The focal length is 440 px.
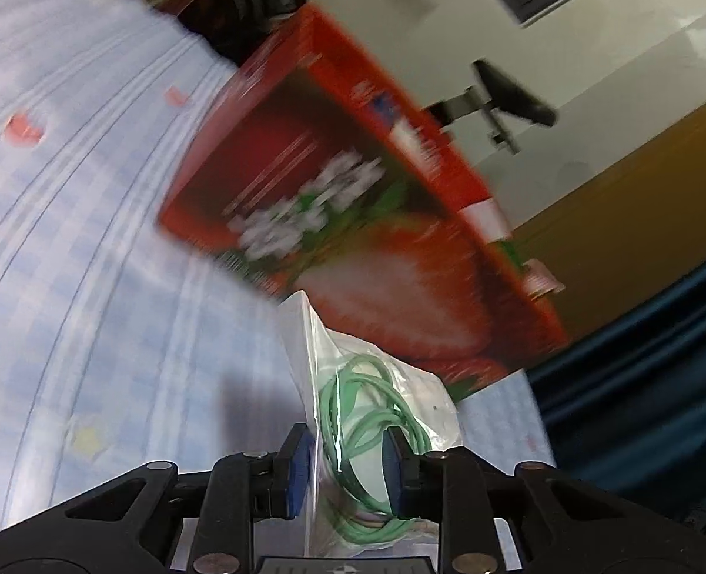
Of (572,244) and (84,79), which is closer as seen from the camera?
(84,79)

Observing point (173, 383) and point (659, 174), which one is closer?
point (173, 383)

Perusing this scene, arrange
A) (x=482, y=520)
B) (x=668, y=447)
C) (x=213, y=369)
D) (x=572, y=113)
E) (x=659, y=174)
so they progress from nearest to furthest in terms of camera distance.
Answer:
(x=482, y=520) → (x=213, y=369) → (x=668, y=447) → (x=659, y=174) → (x=572, y=113)

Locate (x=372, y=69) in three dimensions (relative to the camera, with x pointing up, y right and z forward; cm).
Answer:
(20.9, 1.9, 38.6)

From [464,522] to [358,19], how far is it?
4.461 ft

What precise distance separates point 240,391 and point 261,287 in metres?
0.076

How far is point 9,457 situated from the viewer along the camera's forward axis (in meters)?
0.107

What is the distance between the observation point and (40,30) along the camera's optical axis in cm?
22.7

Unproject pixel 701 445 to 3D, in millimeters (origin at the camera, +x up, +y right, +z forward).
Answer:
(-260, 623, 560)

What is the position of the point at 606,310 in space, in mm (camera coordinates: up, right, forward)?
(-41, 568, 868)

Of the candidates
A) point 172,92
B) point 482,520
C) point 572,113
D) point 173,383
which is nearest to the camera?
point 482,520

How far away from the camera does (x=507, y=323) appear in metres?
0.309

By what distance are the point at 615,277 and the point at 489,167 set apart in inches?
22.79

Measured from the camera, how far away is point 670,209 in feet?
2.382

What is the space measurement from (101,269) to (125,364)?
0.050 m

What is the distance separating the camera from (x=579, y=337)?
0.911m

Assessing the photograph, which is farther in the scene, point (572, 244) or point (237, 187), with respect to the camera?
point (572, 244)

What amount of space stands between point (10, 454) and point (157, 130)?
0.243 meters

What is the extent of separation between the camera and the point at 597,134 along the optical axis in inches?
38.10

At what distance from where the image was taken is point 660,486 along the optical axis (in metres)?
0.577

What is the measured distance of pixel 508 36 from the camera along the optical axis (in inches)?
44.03

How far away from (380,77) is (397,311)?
24.2cm

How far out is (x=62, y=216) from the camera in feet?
0.595
